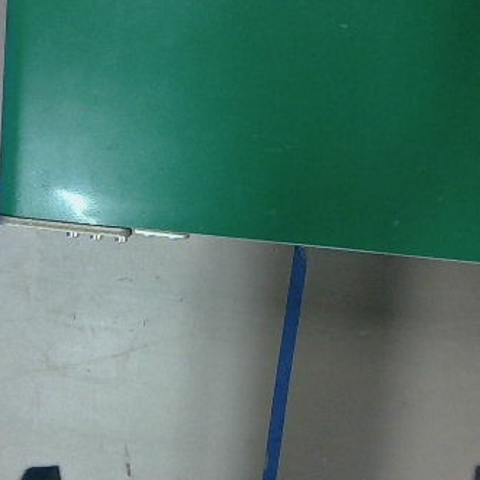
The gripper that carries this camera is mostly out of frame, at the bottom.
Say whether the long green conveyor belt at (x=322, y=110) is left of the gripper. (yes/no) no
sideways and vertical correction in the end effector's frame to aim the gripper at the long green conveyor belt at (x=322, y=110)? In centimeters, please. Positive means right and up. [4.3, 10.3]
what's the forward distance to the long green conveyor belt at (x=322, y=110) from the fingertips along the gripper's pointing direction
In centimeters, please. 23.3
